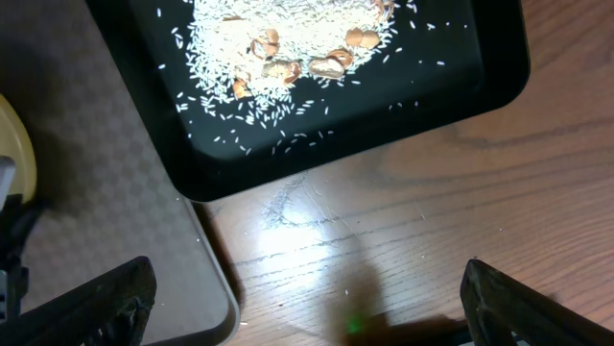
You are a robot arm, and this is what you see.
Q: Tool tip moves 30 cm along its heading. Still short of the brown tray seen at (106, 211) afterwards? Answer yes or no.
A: no
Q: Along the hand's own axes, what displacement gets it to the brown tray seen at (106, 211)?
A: 19.0 cm left; 8.6 cm down; 17.9 cm forward
